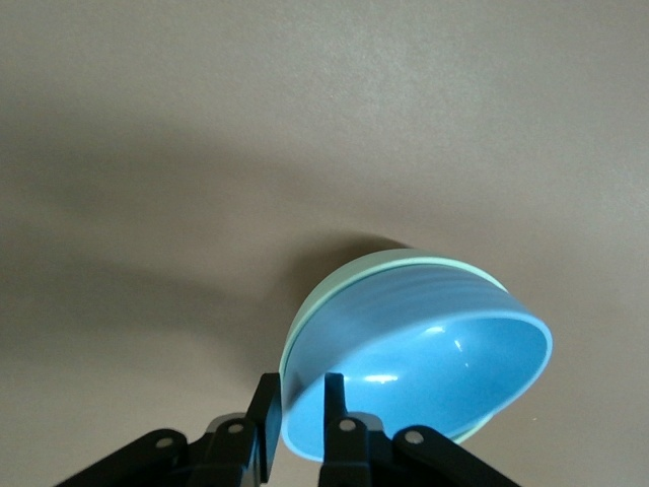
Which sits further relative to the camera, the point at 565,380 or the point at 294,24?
the point at 565,380

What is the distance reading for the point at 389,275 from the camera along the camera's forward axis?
185 millimetres

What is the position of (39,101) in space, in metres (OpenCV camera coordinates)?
(-0.137, -0.069, 0.185)

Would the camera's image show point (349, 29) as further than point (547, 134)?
No

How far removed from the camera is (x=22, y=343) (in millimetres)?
223

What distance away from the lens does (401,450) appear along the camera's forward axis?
0.10 metres

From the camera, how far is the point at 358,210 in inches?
9.19

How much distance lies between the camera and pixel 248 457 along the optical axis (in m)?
0.10

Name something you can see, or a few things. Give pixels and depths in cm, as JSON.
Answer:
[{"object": "blue bowl", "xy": [436, 365], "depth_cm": 24.4}]

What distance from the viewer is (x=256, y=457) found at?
0.383 feet

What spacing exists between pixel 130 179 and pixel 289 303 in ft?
0.37

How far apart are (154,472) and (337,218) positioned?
0.525 ft

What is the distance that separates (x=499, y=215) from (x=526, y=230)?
0.03 m

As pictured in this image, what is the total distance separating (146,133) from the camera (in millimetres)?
198

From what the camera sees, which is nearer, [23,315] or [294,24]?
[294,24]

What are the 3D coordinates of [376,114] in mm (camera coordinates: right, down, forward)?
(27, -74, 216)

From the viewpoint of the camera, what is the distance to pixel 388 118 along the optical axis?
218mm

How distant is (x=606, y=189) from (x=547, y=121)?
0.07 metres
